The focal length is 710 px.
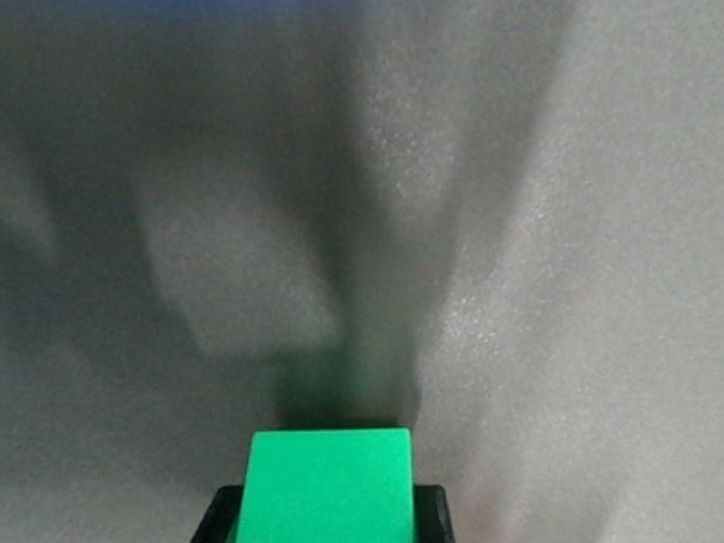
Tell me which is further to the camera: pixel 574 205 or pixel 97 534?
pixel 97 534

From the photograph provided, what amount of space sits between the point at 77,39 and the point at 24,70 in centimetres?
1.1

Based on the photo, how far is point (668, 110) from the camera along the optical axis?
125 mm

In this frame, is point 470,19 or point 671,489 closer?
point 470,19

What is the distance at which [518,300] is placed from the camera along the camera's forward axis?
0.148m

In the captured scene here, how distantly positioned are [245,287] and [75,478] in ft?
0.241

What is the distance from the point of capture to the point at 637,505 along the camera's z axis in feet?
0.636

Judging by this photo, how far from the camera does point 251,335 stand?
0.493 feet

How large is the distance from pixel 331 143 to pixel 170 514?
0.113 meters

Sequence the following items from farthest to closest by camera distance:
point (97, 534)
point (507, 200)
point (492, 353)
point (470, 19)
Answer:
1. point (97, 534)
2. point (492, 353)
3. point (507, 200)
4. point (470, 19)

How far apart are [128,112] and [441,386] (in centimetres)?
8.9

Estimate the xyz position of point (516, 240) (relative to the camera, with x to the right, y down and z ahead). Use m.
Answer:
(0.030, -0.006, 0.139)

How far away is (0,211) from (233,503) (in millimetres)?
73

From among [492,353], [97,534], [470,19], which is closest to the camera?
[470,19]

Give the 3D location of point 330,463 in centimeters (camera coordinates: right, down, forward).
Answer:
(-0.7, 4.1, 14.9)

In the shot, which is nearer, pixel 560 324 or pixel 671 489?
pixel 560 324

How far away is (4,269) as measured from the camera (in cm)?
13.7

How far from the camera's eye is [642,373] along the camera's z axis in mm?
163

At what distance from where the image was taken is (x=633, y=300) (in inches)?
5.91

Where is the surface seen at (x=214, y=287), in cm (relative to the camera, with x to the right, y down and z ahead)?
(-2.9, 0.3, 14.2)

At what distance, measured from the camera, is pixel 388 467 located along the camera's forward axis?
0.148m

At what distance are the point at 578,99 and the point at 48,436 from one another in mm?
136

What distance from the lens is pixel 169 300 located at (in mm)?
144
